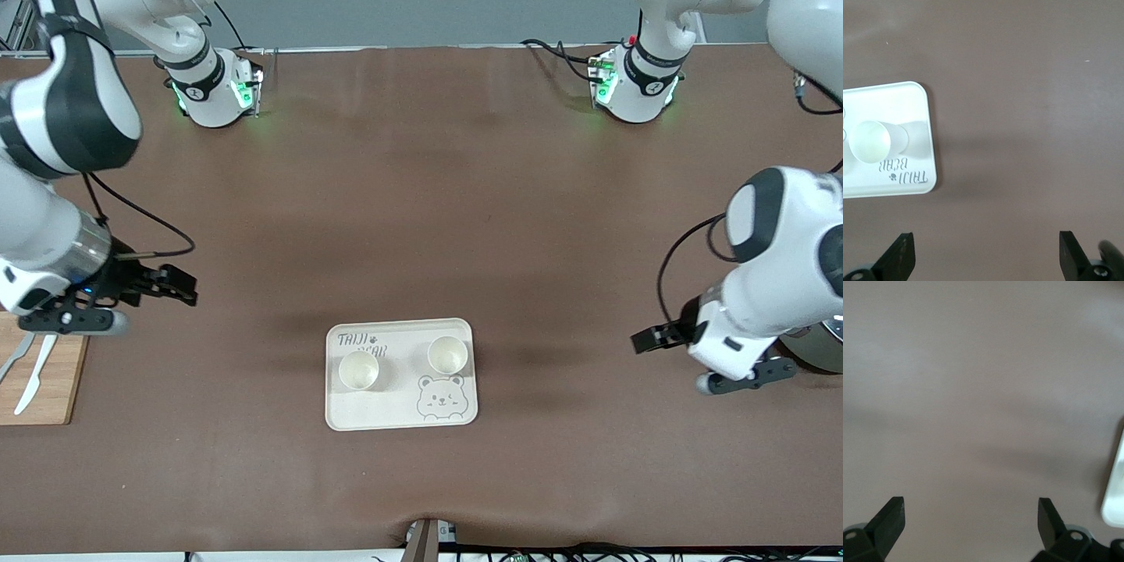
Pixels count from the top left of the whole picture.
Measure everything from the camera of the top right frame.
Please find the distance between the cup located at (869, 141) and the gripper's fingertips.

38.0 centimetres

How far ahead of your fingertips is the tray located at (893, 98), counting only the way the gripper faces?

33.9 centimetres

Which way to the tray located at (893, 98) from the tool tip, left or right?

left

